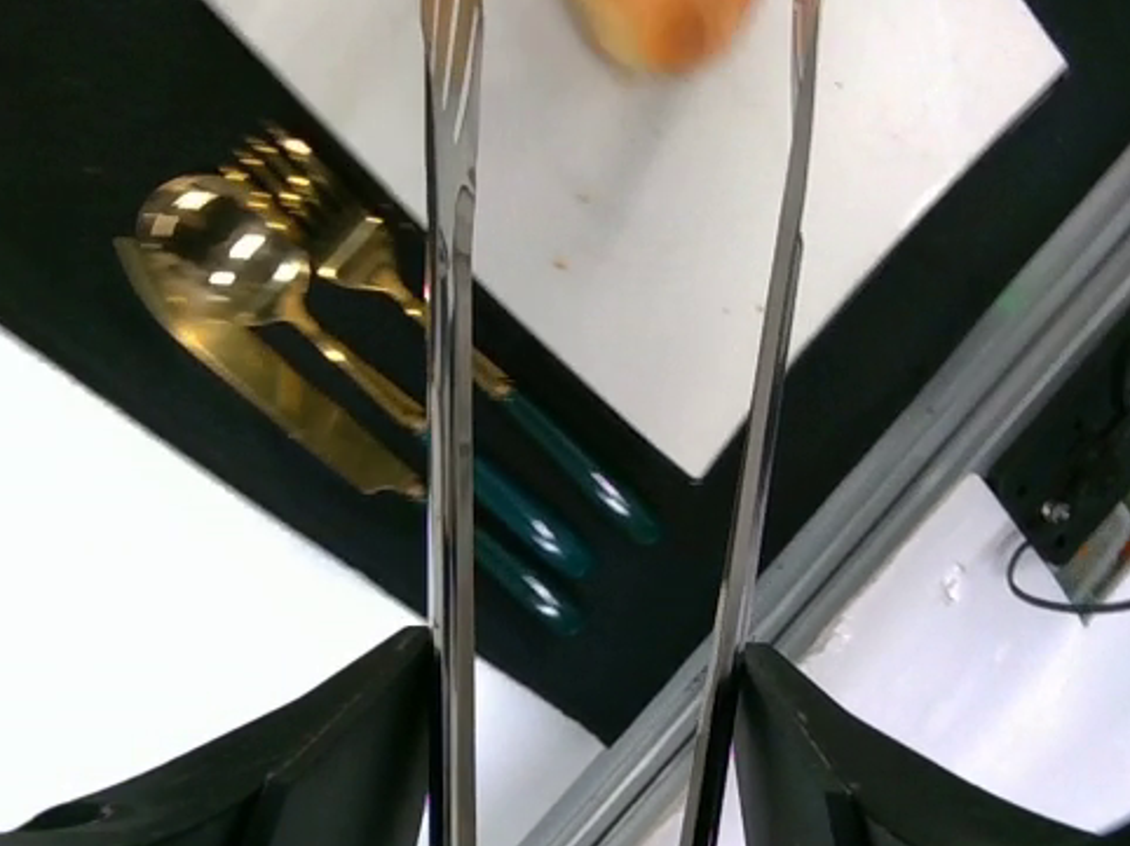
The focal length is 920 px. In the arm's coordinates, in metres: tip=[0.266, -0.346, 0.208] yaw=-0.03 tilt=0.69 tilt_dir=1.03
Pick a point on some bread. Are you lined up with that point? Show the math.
Bread: pixel (652, 24)
Where the gripper would land if lowered straight down: (403, 451)
Offset right in the image ≈ 0.072 m
Offset up in the image ≈ 0.128 m
Image right, in the arm's axes = (cos(yaw), sin(yaw)) = (cos(-0.03), sin(-0.03)) = (1.000, -0.030)
Image up, in the arm's axes = (-sin(yaw), cos(yaw)) = (0.030, 1.000)
Move = offset right * image right + offset up * image up = 0.072 * (1.000, -0.030) + 0.128 * (0.030, 1.000) = (0.076, 0.126) m
Goal = tip + move = (0.266, -0.346) + (0.076, 0.126) = (0.342, -0.220) m
Distance to move = sqrt(0.076^2 + 0.126^2) = 0.147 m
Lined up (within 0.02 m)? 0.147 >= 0.02, so no
